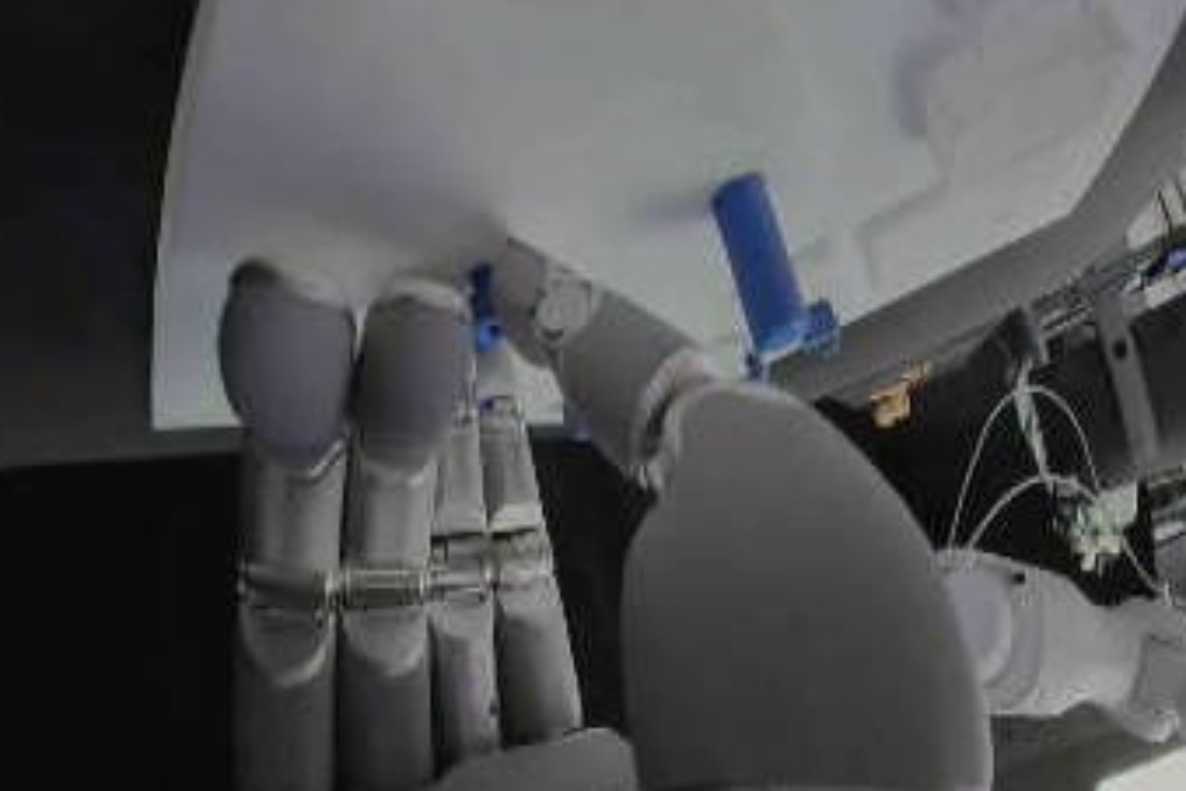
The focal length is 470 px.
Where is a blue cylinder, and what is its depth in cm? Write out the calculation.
Pixel: (767, 292)
Endpoints: (731, 183), (788, 348)
Span in the image = sqrt((788 - 731)**2 + (348 - 183)**2) = 175 px
Physical span ~ 3.9 cm
Depth = focal length * physical span / span in the image = 470 * 3.9 / 175 = 10.5 cm
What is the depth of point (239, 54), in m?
0.052
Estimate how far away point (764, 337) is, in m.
0.109
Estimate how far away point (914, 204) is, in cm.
16.0
